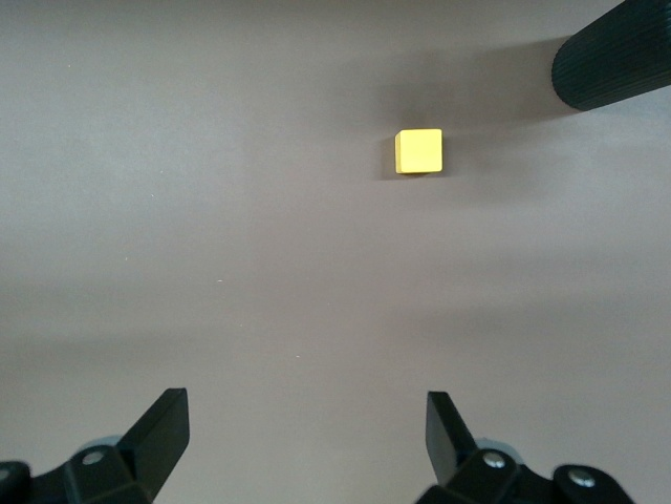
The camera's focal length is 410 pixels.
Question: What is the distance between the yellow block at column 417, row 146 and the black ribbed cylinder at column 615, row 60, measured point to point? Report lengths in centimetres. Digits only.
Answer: 20.9

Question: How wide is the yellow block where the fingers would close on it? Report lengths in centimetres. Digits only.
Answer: 5.4

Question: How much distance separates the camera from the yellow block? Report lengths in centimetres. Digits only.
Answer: 47.9

